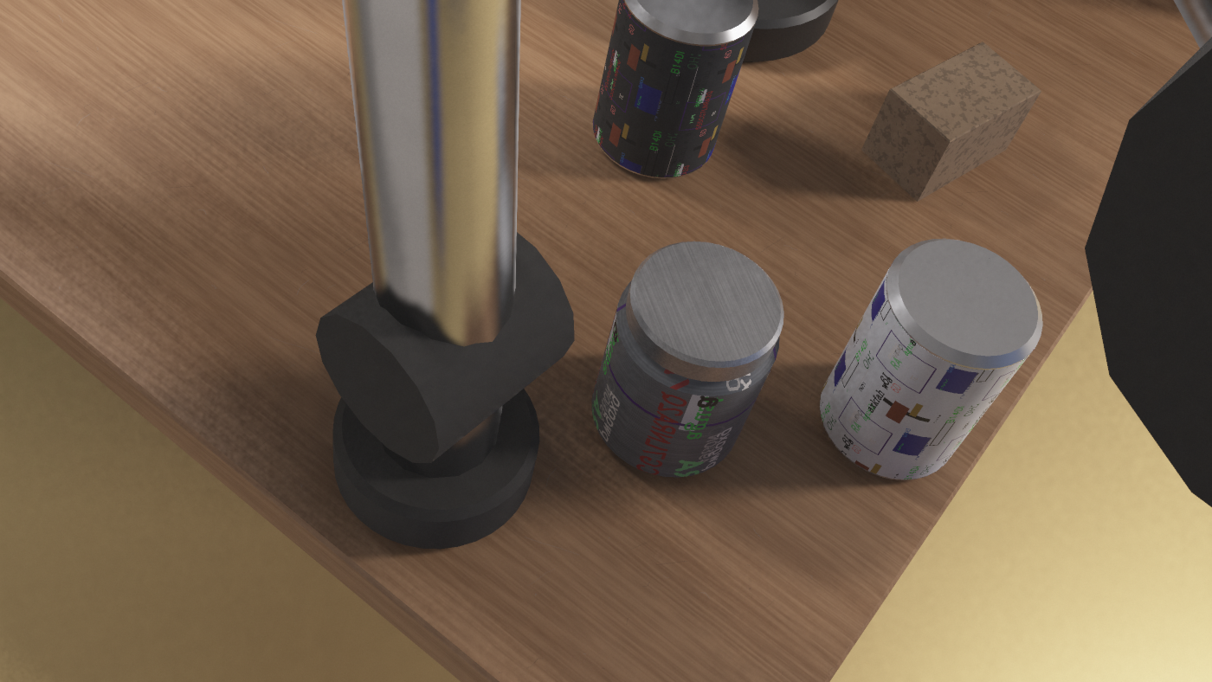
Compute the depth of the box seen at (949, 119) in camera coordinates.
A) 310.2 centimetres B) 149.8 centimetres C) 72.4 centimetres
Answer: C)
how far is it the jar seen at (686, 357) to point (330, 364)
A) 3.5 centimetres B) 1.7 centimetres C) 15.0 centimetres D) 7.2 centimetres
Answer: C)
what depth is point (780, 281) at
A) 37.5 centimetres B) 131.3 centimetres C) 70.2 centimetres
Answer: C)
